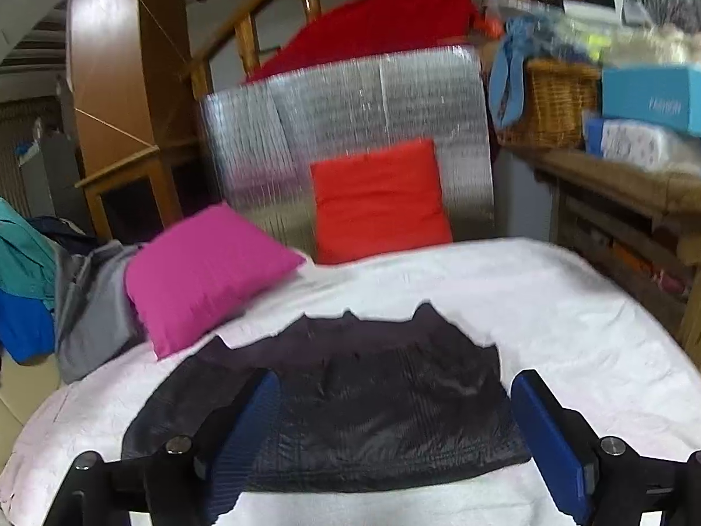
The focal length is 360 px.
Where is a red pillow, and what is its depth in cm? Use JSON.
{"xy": [377, 201], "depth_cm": 104.8}
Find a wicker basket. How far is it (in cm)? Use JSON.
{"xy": [559, 90], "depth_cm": 65.3}
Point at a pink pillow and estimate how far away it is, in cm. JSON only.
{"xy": [199, 271], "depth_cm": 68.7}
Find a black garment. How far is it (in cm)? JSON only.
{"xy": [384, 403], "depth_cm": 37.6}
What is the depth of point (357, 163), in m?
1.102
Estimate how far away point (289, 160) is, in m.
1.141
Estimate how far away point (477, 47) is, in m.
0.832
